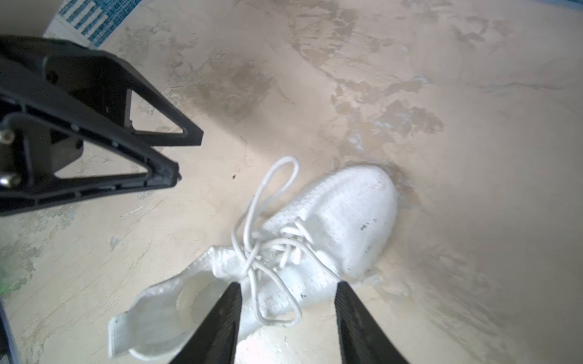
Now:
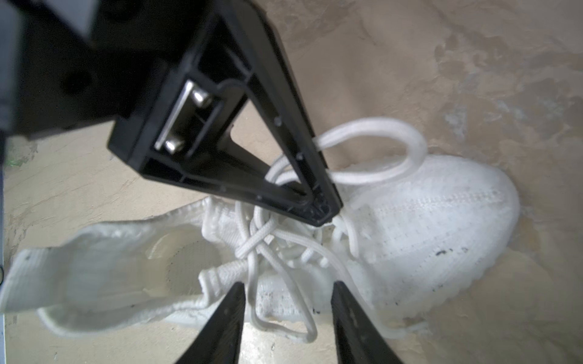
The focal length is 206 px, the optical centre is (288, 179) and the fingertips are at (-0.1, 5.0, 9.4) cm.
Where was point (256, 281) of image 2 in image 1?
[258, 291]
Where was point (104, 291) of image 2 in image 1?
[161, 331]
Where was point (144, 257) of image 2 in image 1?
[175, 308]
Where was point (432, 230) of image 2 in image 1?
[355, 215]
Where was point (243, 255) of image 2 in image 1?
[245, 272]
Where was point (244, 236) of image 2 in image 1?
[243, 259]
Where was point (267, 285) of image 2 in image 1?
[266, 291]
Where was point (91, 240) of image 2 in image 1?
[146, 301]
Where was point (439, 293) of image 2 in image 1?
[371, 252]
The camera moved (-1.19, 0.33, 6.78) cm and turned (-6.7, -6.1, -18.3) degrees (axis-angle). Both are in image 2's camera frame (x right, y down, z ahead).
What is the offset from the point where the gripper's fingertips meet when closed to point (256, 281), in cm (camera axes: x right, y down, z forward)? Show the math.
Same point in image 1: (258, 291)
Lens distortion: small, but non-square pixels can throw off triangulation
Depth: about 10.6 cm
Right of the camera: about -1.7 cm
Down from the camera: about 4.9 cm
Offset = (right, down, depth) - fingertips = (-1.7, 4.9, 10.6) - (-0.1, 5.0, 9.4) = (-1.6, -0.1, 1.2) cm
Between the fingers? maybe
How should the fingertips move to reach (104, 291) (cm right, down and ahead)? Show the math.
Same point in image 1: (161, 331)
Lens distortion: small
With the camera's turn undone = (161, 331) rotated by (6.7, 6.1, 18.3) degrees = (164, 252)
Disparity in x = 164 - 104 = 60 px
Pixels from centre = 164 - 288 = -124 px
Depth = (focal length * move right - pixels from centre * move ahead) / disparity = (206 * (-1.19) - (-124) * 6.78) / 60 = (-245.14 - (-840.72)) / 60 = 595.58 / 60 = 9.9 cm
Right of the camera: about -8.9 cm
Down from the camera: about 5.1 cm
Offset = (right, down, depth) - fingertips = (-8.9, 5.1, 9.9) - (-0.1, 5.0, 9.4) = (-8.8, 0.1, 0.5) cm
Between the fingers? no
